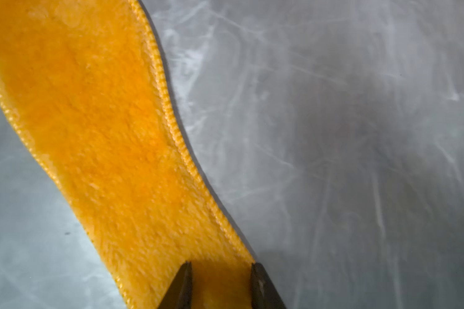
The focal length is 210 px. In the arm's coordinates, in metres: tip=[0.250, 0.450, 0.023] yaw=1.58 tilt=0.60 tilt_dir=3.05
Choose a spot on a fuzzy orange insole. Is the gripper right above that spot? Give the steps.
Fuzzy orange insole: at (76, 69)
Spot straight below the gripper: (222, 273)
Error right in the picture ≈ -0.074 m
Error up in the picture ≈ 0.092 m
Picture right, in the arm's axes = (cos(yaw), sin(yaw)) = (cos(1.58), sin(1.58)) = (-0.009, 1.000)
Picture up, in the arm's axes = (-sin(yaw), cos(yaw)) = (-1.000, -0.009)
Move = error right × picture right + error up × picture up = -0.074 × (-0.009, 1.000) + 0.092 × (-1.000, -0.009) = (-0.091, -0.075) m
Goal = tip + move = (0.250, 0.450) + (-0.091, -0.075) = (0.159, 0.375) m
Distance to move = √((-0.091)² + (-0.075)²) = 0.118 m
Lined up (within 0.02 m)? 0.118 ≥ 0.02, so no
